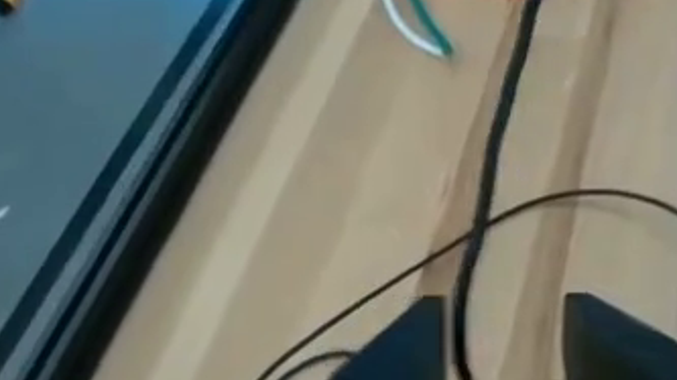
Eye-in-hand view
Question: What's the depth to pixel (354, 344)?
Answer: 10.7 inches

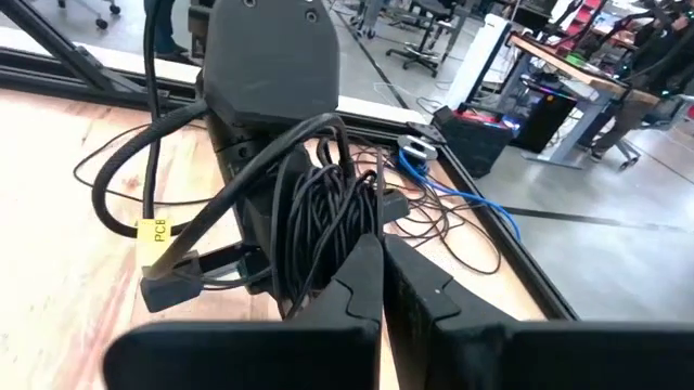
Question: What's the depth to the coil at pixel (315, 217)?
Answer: 5.0 inches

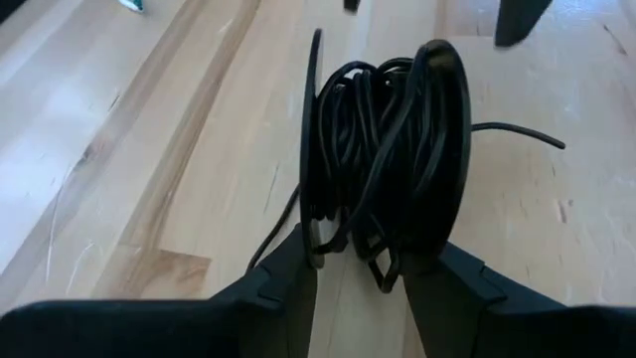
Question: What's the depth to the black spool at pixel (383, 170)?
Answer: 3.2 inches

